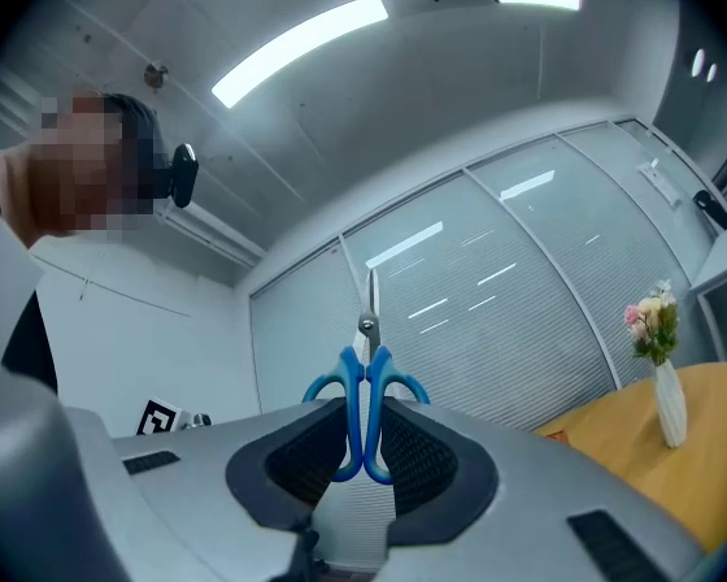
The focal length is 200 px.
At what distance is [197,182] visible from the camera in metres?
1.669

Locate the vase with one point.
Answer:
(670, 409)

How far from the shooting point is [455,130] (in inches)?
57.66

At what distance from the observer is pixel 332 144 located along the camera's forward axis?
1.913 m

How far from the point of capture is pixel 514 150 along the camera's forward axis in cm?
117.0

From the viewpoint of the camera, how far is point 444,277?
1098mm

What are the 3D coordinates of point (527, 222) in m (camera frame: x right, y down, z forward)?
(1.007, -0.430, 0.973)

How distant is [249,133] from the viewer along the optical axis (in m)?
1.528

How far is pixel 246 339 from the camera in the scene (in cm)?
160.0

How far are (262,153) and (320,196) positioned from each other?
0.833 metres

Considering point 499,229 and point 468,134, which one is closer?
point 499,229

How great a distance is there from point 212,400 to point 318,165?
8.339 ft

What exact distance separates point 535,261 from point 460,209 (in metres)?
0.580

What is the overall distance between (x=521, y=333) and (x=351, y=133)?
2395mm

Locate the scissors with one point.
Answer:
[365, 407]

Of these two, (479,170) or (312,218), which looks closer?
(479,170)

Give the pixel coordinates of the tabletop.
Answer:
(693, 483)

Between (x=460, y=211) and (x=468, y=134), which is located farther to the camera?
(x=468, y=134)

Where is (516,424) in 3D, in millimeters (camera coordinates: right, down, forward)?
(742, 635, 686)

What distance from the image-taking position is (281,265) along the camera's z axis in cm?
171.8
